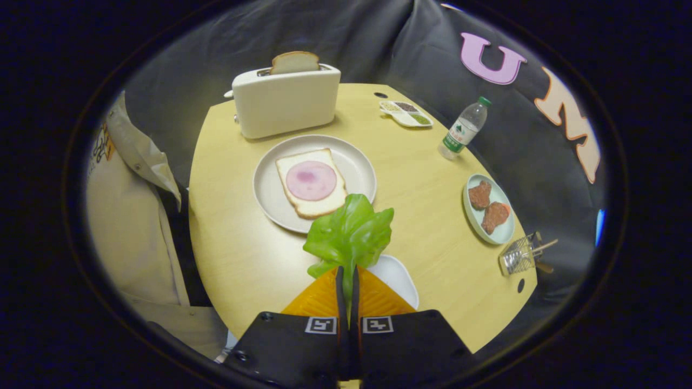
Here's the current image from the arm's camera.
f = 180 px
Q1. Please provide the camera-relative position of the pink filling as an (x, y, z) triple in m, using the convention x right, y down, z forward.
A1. (-0.064, -0.045, 0.280)

